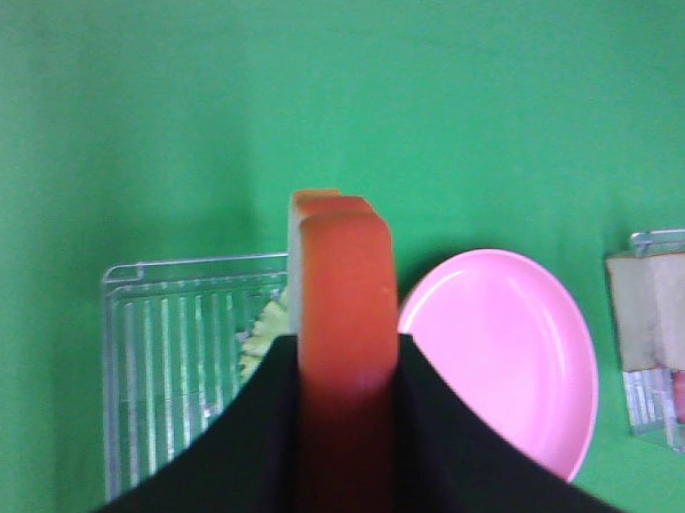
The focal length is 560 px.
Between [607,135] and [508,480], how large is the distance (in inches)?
23.58

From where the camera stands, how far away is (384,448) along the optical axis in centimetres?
9.9

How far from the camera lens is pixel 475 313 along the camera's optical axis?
483 mm

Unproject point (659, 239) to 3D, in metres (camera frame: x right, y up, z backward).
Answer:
(0.296, 0.016, -0.534)

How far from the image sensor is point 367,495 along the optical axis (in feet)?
0.320

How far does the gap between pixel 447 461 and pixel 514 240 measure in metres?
0.467

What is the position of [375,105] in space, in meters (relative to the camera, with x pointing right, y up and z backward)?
(0.028, 0.127, -0.468)

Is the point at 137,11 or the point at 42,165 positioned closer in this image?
the point at 42,165

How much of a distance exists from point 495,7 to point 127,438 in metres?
0.488

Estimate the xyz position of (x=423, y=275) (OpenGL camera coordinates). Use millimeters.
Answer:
(67, -16, -469)

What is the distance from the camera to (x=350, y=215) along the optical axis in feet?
0.340

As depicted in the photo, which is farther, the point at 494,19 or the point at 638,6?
the point at 638,6

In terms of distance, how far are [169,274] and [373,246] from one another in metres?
0.305

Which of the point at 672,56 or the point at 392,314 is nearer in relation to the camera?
the point at 392,314

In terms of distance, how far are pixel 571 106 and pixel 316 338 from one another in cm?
55.3

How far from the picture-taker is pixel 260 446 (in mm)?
78

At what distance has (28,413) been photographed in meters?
0.337

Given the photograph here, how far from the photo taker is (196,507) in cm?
6.3

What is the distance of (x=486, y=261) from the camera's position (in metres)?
0.474

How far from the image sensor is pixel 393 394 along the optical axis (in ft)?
0.326

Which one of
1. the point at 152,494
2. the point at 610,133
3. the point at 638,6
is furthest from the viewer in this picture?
the point at 638,6

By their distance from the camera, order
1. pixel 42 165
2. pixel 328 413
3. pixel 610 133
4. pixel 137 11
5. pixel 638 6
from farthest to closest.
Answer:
pixel 638 6, pixel 610 133, pixel 137 11, pixel 42 165, pixel 328 413

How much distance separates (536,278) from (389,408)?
42.2cm
